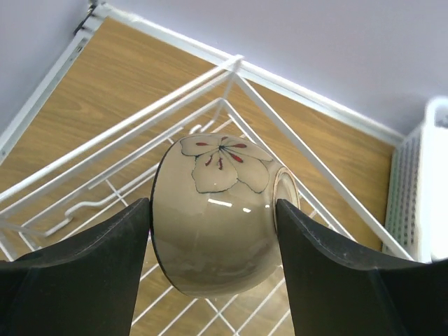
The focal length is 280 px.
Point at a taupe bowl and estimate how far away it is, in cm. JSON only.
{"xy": [210, 217], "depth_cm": 13.9}
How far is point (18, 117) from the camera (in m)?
0.344
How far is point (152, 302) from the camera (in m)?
0.304
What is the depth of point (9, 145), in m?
0.325
